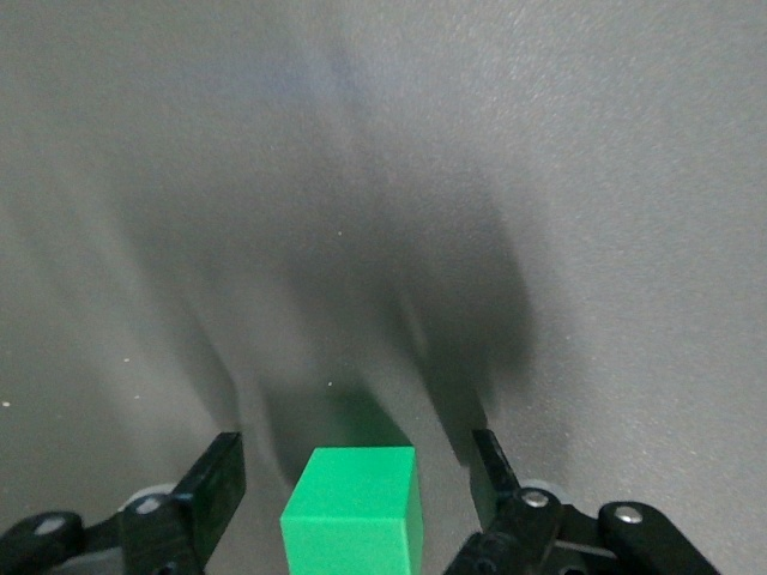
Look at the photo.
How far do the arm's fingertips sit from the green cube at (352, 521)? 1.6 in.
